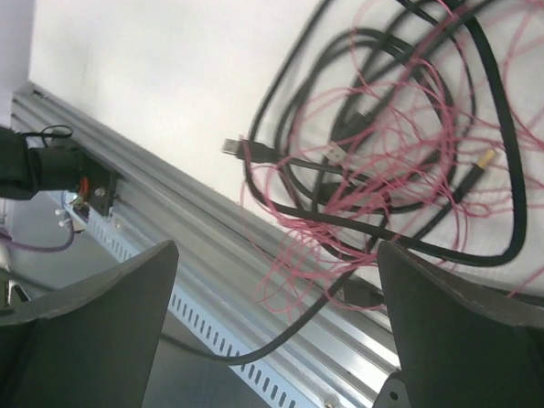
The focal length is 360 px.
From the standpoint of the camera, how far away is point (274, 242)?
337 mm

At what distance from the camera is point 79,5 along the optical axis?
53.3 cm

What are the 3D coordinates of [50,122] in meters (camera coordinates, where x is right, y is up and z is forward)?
(-0.375, 0.139, 0.606)

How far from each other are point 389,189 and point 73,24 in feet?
1.807

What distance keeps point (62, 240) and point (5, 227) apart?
0.267m

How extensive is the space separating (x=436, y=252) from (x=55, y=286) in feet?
2.152

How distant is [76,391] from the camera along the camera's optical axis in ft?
0.254

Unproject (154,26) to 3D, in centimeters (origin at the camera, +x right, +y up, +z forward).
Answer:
(-14.0, 21.2, 42.6)

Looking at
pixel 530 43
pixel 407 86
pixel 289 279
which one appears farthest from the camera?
pixel 289 279

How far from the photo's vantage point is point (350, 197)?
276mm

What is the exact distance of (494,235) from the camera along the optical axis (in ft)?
0.733

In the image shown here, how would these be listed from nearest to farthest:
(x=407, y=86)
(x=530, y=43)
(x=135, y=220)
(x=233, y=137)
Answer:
(x=530, y=43) → (x=407, y=86) → (x=233, y=137) → (x=135, y=220)

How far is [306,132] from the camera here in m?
0.305

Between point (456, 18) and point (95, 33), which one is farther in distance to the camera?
point (95, 33)

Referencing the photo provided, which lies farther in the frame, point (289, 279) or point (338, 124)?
point (289, 279)

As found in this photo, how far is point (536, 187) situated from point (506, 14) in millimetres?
107

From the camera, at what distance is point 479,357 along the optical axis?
0.240 ft

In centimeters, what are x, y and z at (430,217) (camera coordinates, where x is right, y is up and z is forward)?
(11.0, -0.9, 24.5)

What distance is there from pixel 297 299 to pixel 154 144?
259 mm

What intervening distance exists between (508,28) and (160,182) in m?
0.367

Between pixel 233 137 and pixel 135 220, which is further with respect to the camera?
pixel 135 220

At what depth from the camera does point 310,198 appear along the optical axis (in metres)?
0.298

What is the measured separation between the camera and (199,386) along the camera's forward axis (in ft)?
1.341
